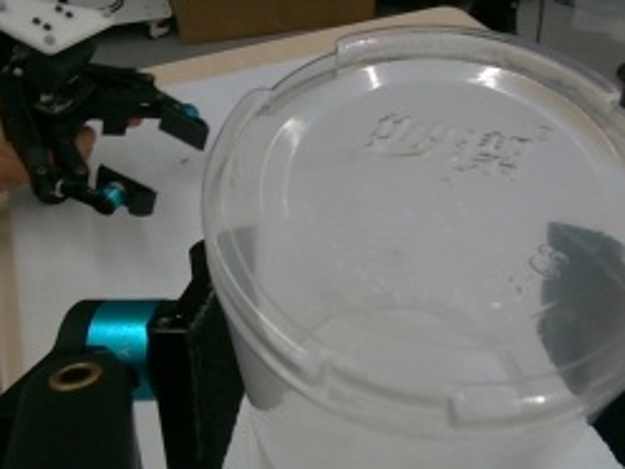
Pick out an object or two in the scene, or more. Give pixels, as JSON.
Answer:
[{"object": "clear plastic cup", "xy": [439, 281]}]

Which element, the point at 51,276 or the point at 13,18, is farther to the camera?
the point at 51,276

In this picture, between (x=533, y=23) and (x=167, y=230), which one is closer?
(x=167, y=230)

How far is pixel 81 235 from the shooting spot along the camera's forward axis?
42.9cm

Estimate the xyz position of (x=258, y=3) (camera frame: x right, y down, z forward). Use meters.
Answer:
(-0.183, -0.794, 1.903)

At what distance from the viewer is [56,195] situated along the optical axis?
354 mm

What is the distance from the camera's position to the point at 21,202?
45.8 centimetres

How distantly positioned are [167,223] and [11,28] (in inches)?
6.61

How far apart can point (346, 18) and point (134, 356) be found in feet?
7.00

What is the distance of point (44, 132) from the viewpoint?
0.36 meters

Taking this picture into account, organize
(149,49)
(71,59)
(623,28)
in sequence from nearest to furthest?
(71,59) → (149,49) → (623,28)

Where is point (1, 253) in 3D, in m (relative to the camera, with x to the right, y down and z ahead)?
(-0.231, 0.014, 0.420)

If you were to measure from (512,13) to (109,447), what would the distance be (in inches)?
63.69

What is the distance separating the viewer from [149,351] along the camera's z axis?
0.08m

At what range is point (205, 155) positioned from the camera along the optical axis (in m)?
0.50

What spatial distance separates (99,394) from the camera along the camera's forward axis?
65mm

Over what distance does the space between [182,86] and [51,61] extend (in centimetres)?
24.0

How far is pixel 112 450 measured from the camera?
0.188 feet
